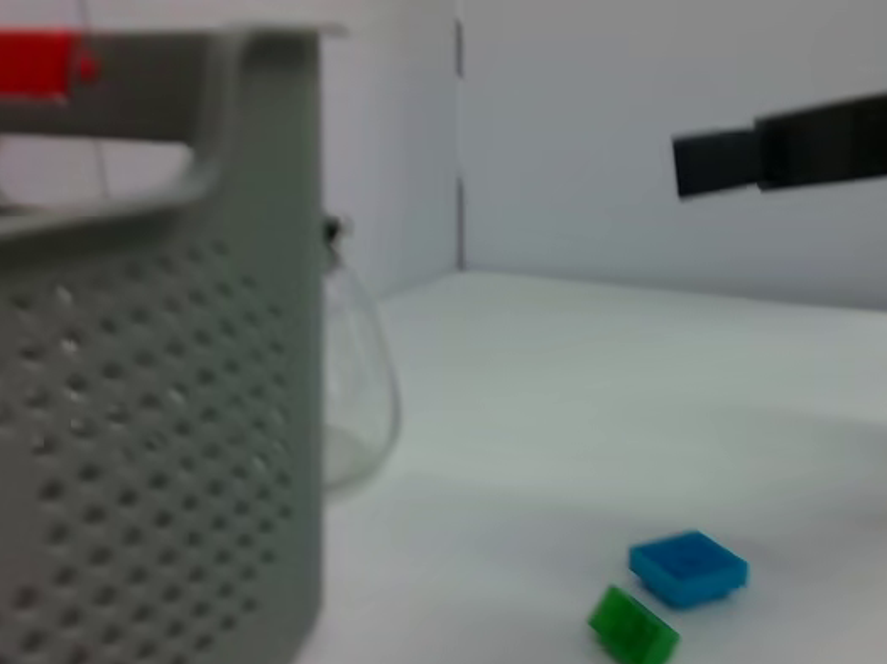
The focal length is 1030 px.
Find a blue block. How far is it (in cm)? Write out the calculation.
Pixel: (686, 570)
Opposite edges: (645, 582), (738, 557)
Apparent size = sqrt((738 - 645)^2 + (582 - 557)^2) = 96 px
Real size: about 3.6 cm
Distance from the camera = focal length * real size / apparent size = 1030 * 3.6 / 96 = 38.6 cm
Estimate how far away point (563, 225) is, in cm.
86.9
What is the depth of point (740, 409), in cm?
56.9
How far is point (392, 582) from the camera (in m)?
0.385
